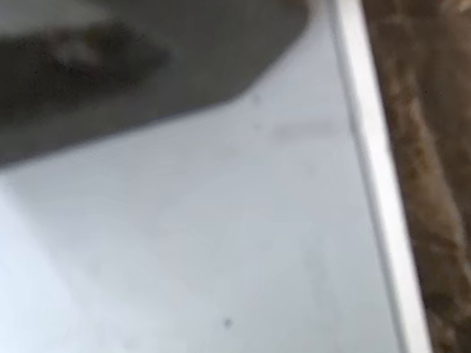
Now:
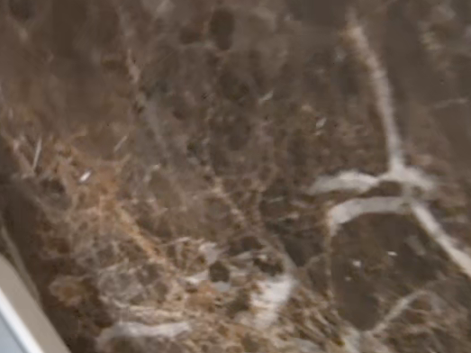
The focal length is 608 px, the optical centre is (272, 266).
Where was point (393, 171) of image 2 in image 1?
out of view
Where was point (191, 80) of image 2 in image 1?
out of view
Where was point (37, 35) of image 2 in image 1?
out of view
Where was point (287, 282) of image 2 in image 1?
out of view
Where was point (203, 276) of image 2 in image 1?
out of view
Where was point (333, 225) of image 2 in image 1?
out of view
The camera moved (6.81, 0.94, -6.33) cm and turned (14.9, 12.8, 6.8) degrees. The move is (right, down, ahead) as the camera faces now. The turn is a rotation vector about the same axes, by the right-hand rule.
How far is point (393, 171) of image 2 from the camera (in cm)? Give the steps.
Match in image 1: out of view, so can't triangulate
Estimated depth ≈ 16.9 cm
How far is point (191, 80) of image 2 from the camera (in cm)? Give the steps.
Match in image 1: out of view, so can't triangulate
Estimated depth ≈ 16.4 cm
